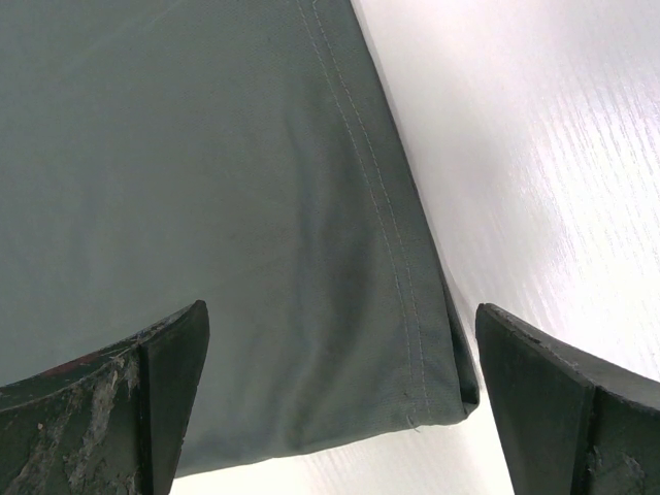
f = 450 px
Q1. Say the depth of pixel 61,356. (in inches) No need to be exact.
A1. Maybe 12 inches.

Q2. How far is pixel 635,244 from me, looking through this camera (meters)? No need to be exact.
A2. 0.16 meters or so.

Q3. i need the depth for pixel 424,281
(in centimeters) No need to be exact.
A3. Somewhere near 20 centimeters.

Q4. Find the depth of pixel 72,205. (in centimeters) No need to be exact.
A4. Depth: 27 centimeters.

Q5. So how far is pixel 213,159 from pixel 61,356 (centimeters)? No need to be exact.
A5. Close to 17 centimeters.

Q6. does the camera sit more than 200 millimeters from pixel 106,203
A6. yes

